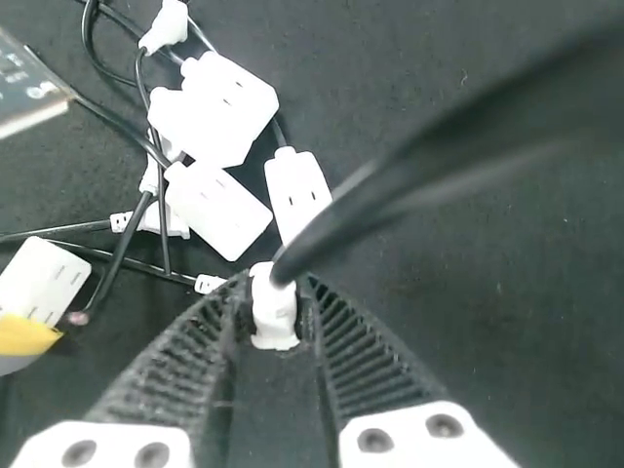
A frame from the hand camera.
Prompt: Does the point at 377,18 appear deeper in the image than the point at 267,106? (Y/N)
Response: Y

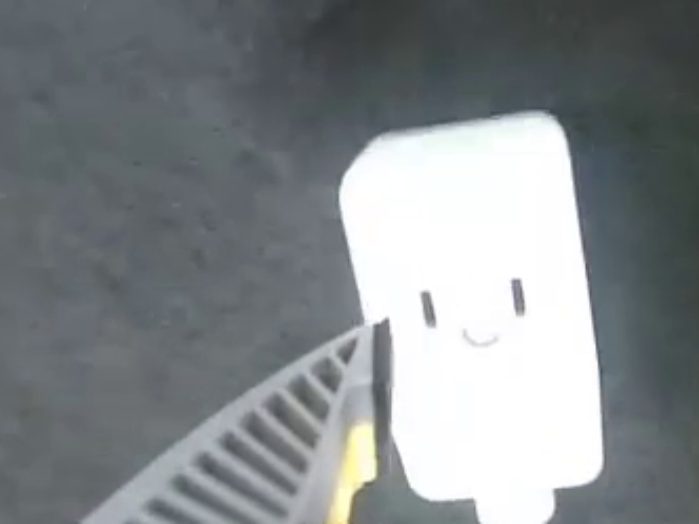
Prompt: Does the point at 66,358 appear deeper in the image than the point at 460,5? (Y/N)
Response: Y

